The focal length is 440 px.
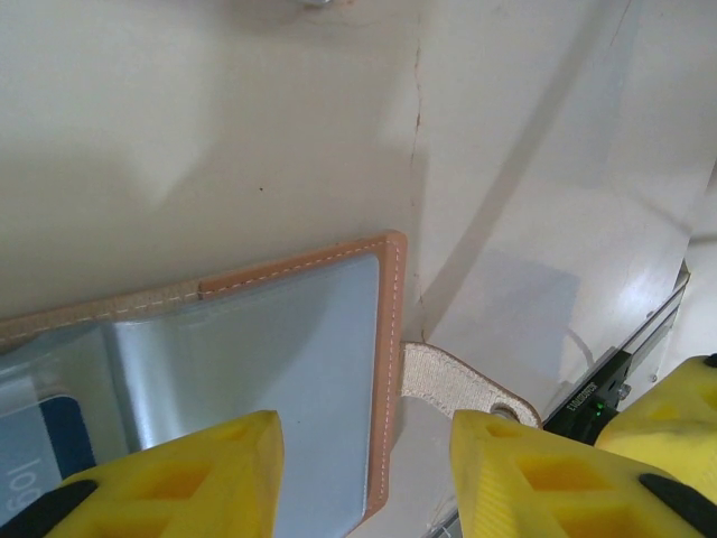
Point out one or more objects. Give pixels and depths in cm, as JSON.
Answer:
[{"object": "blue credit card", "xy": [39, 448], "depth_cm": 6.7}]

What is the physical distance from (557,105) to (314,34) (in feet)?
0.382

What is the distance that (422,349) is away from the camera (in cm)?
13.8

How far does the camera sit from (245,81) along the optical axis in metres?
0.082

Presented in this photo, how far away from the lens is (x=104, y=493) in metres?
0.061

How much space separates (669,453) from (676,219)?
1.177 ft

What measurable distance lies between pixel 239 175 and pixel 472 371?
0.082 meters

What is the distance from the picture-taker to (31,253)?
2.66 inches

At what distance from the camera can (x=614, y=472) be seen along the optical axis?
64mm

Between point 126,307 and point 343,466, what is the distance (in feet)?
0.256

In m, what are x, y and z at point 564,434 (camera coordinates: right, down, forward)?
(0.139, 0.113, 0.297)

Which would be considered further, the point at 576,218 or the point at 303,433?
the point at 576,218

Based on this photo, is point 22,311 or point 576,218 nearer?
point 22,311

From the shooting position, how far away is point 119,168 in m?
0.072

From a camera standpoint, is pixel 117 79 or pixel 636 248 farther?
pixel 636 248

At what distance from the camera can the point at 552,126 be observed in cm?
17.0

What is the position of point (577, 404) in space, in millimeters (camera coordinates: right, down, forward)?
(158, 98, 316)

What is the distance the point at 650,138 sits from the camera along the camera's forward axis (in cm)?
25.6
